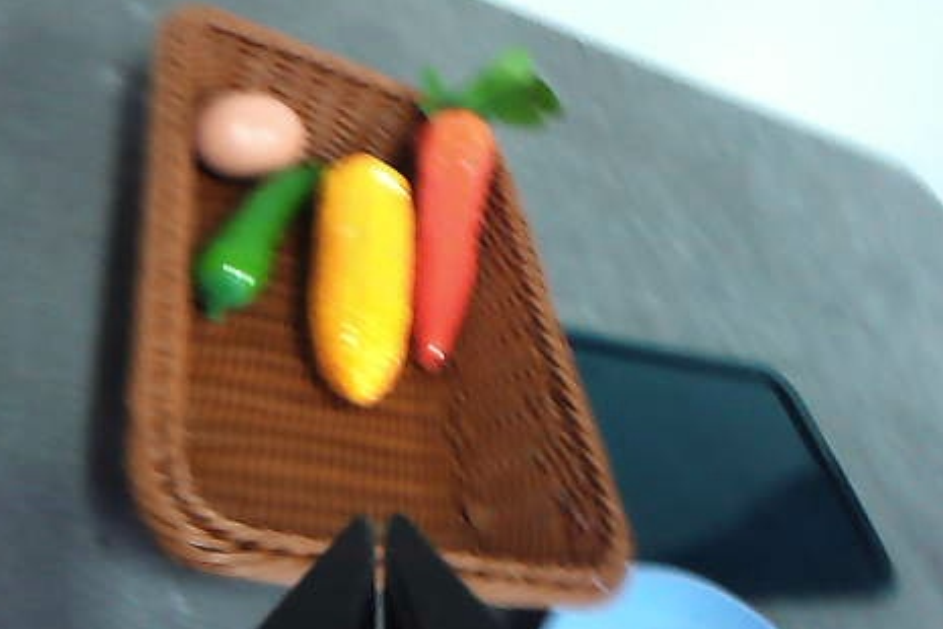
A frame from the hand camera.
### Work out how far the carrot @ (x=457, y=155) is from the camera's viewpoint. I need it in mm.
The depth of the carrot @ (x=457, y=155) is 470 millimeters.

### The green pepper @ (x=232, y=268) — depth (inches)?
Along the camera's viewing axis, the green pepper @ (x=232, y=268) is 15.0 inches out.

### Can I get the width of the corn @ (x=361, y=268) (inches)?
Measured across, the corn @ (x=361, y=268) comes to 1.7 inches.

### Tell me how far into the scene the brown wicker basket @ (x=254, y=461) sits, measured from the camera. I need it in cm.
The brown wicker basket @ (x=254, y=461) lies at roughly 36.2 centimeters from the camera.

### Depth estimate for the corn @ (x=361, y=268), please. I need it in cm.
The camera sees the corn @ (x=361, y=268) at a depth of 39.8 centimeters.

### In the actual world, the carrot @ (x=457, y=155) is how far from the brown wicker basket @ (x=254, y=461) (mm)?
The direct distance between the carrot @ (x=457, y=155) and the brown wicker basket @ (x=254, y=461) works out to 198 millimeters.

